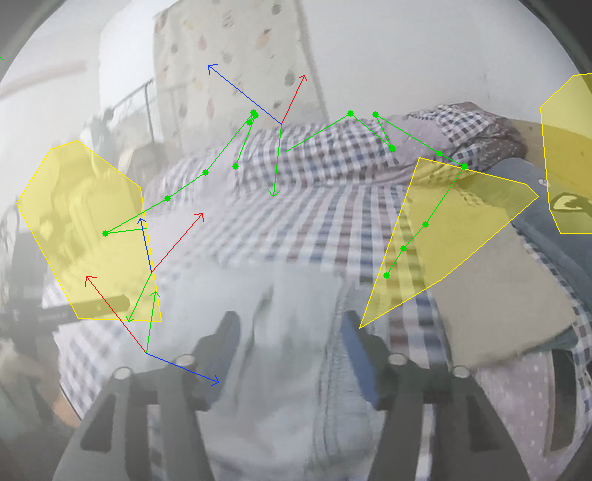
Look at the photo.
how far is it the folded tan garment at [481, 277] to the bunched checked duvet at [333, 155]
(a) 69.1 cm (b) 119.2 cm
(a) 69.1 cm
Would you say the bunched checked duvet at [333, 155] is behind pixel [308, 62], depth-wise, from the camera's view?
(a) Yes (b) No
(b) No
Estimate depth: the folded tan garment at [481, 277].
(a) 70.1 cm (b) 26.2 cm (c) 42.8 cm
(b) 26.2 cm
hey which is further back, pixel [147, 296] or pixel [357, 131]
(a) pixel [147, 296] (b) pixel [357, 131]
(b) pixel [357, 131]
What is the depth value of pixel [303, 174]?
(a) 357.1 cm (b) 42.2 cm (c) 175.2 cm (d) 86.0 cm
(d) 86.0 cm
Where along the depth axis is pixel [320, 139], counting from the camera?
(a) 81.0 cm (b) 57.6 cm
(a) 81.0 cm
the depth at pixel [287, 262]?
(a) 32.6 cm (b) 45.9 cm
(b) 45.9 cm
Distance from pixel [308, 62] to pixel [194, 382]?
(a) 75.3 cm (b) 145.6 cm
(b) 145.6 cm
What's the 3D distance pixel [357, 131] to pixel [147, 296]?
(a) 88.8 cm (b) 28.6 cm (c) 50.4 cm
(a) 88.8 cm
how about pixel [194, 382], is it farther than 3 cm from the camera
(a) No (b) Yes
(b) Yes
